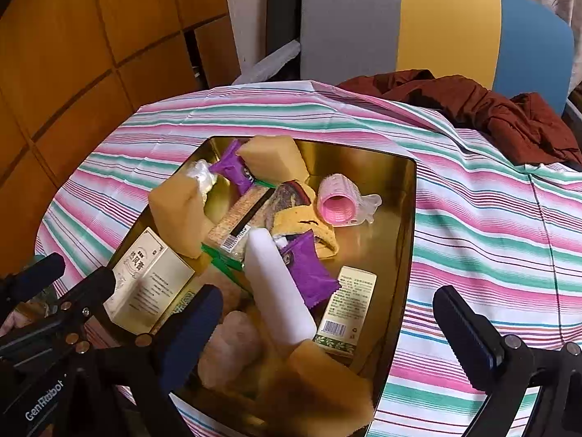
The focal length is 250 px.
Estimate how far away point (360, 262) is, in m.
0.239
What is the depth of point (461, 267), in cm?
22.1
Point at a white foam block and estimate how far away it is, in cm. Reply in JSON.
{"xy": [279, 286], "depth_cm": 16.5}
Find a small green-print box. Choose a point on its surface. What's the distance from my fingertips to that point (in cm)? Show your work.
Where the fingertips would meet: pixel (329, 282), depth ≈ 12.9 cm
Small green-print box: pixel (349, 306), depth ≈ 17.6 cm
Ahead = object depth - fingertip depth = 17.6 - 12.9 = 4.7 cm
Right of the fingertips ≈ 1.5 cm
Down from the fingertips ≈ 3.3 cm
Total distance = √(ahead² + right² + down²) = √(4.7² + 1.5² + 3.3²) = 5.9 cm
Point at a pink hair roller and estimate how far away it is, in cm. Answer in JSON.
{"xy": [337, 199], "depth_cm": 22.5}
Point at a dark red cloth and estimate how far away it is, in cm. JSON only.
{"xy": [485, 105], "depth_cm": 33.1}
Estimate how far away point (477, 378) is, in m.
0.058
